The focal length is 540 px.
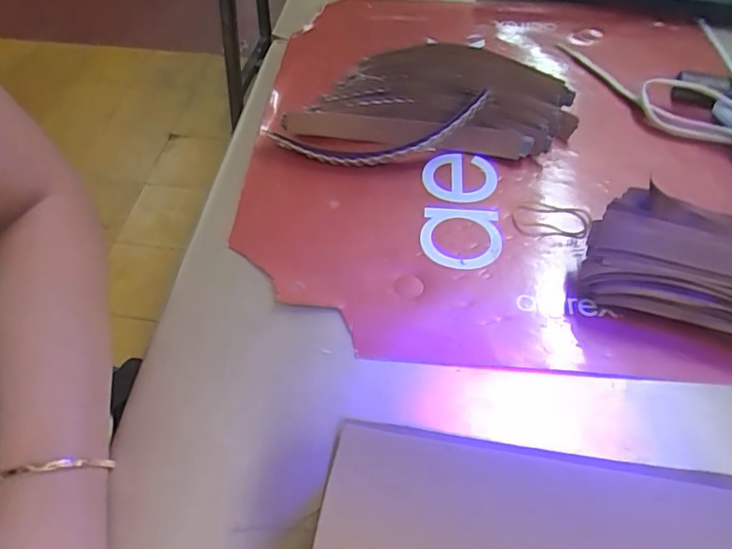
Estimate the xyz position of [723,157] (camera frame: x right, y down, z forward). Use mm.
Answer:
(275, -90, 416)

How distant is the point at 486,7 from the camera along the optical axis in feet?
1.808

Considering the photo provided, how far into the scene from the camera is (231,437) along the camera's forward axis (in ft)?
0.978

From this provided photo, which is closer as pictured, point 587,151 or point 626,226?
point 626,226

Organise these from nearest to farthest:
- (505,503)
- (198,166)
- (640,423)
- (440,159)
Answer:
(505,503), (640,423), (440,159), (198,166)

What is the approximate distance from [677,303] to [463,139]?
0.612 feet

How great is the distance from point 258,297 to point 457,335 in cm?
12.8

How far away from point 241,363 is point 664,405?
243 millimetres

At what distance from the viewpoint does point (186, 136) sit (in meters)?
1.497

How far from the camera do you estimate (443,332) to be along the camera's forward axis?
32.9cm

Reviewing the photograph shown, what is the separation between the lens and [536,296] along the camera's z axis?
344mm

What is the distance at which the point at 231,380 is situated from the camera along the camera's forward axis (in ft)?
1.037

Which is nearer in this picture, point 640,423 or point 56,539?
point 56,539

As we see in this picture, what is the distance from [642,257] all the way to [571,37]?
28.9cm

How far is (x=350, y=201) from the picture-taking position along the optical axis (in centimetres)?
39.4

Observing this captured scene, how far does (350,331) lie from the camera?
0.330m

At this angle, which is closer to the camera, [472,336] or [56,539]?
[56,539]

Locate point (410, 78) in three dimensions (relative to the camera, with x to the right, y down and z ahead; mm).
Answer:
(37, -161, 444)

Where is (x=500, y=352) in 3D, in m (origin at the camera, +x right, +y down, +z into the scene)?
(0.080, 0.047, 0.322)

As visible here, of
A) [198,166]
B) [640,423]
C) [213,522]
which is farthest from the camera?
[198,166]

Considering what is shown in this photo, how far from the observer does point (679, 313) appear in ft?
1.035

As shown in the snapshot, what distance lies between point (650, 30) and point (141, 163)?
1295 millimetres

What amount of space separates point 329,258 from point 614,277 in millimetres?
177
